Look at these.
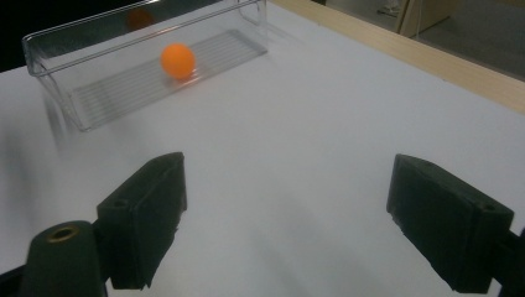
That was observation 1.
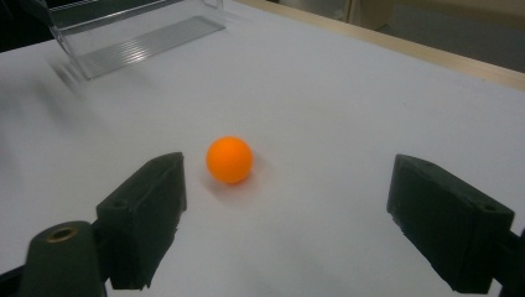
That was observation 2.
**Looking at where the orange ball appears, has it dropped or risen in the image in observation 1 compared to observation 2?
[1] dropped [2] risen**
[2] risen

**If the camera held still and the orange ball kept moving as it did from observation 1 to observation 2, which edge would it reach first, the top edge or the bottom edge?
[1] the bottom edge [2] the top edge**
[1] the bottom edge

